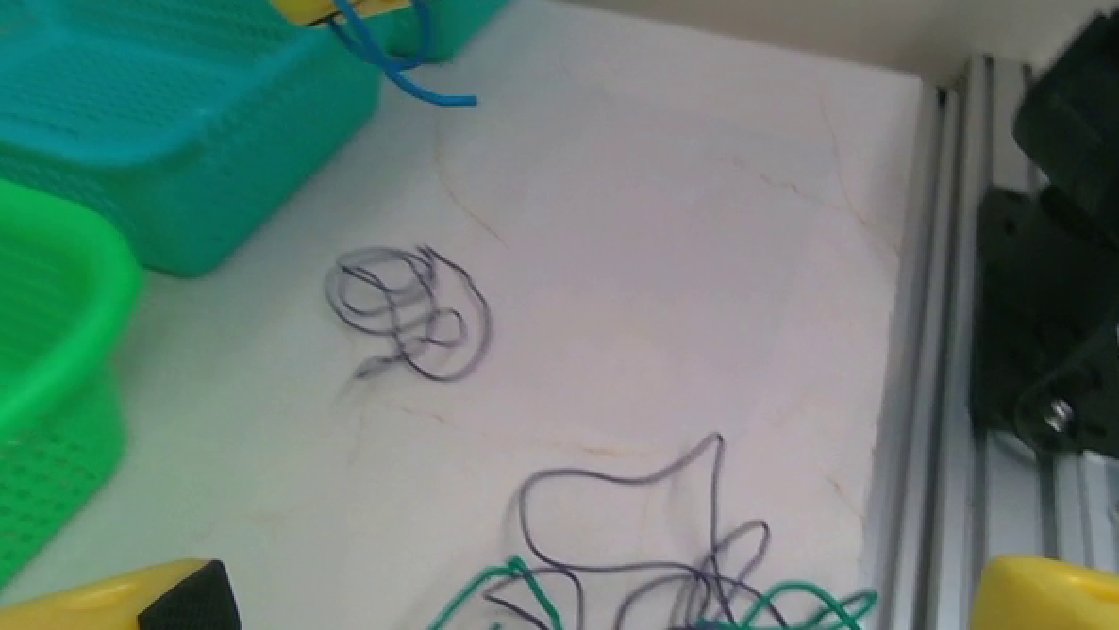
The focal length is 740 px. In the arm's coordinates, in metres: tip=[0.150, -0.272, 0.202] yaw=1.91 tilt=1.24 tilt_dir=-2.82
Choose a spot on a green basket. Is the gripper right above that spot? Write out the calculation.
Green basket: at (63, 274)
Going straight down, the gripper lands: below the picture
Offset right in the picture ≈ -0.205 m
Offset up in the picture ≈ 0.175 m
Picture right, in the arm's axes = (cos(yaw), sin(yaw)) = (cos(1.91), sin(1.91)) = (-0.333, 0.943)
Picture up, in the arm's axes = (-sin(yaw), cos(yaw)) = (-0.943, -0.333)
Move = offset right × picture right + offset up × picture up = -0.205 × (-0.333, 0.943) + 0.175 × (-0.943, -0.333) = (-0.097, -0.252) m
Target = tip + move = (0.150, -0.272) + (-0.097, -0.252) = (0.053, -0.524) m
Distance to move = √((-0.097)² + (-0.252)²) = 0.270 m
Lined up (within 0.02 m)? 0.270 ≥ 0.02, so no
